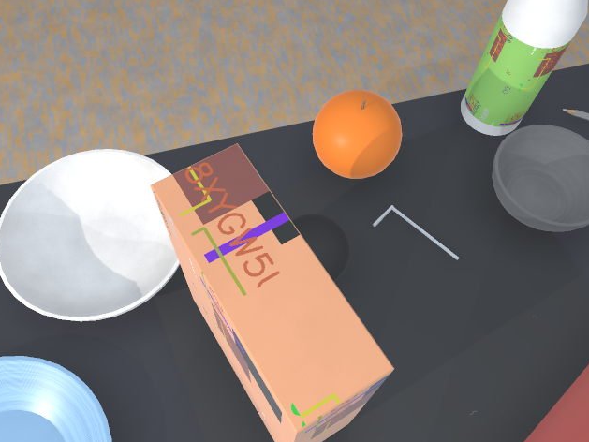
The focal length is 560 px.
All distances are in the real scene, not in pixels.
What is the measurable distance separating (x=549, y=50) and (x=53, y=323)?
0.481 meters

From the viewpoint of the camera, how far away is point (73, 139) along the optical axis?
4.871 feet

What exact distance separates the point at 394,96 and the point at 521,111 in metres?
1.068

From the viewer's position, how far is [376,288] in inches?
19.54

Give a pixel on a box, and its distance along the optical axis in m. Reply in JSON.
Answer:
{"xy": [269, 301], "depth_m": 0.286}

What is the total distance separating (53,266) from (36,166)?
3.521 feet

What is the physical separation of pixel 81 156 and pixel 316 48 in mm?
1277

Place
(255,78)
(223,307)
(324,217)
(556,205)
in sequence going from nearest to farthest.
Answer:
(223,307) < (324,217) < (556,205) < (255,78)

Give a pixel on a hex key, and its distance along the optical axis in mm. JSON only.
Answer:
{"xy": [417, 227], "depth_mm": 523}

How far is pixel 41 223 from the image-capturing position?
49.8 centimetres

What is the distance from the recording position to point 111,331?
473 mm

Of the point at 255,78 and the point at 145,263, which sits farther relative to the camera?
the point at 255,78

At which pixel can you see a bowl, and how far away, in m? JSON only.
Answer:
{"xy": [546, 178], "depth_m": 0.552}

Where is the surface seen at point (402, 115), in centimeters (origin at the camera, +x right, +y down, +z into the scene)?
(11.4, -11.2, 59.0)

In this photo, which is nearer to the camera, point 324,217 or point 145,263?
point 324,217

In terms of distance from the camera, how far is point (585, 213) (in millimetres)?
516

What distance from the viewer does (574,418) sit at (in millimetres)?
383

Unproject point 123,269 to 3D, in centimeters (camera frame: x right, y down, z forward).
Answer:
(-15.2, 4.3, 49.3)

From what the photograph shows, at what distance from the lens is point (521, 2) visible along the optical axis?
0.458 metres

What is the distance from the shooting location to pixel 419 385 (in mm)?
458
